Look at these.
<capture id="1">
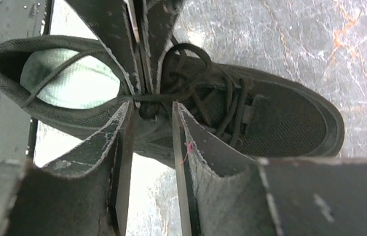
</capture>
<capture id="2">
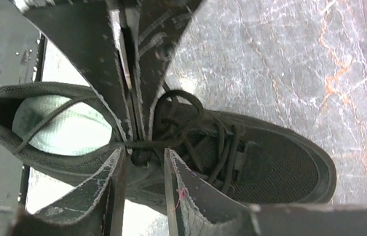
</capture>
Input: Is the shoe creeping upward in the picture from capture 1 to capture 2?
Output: no
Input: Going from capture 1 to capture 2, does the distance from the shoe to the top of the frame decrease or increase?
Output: increase
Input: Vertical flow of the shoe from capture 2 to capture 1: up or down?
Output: up
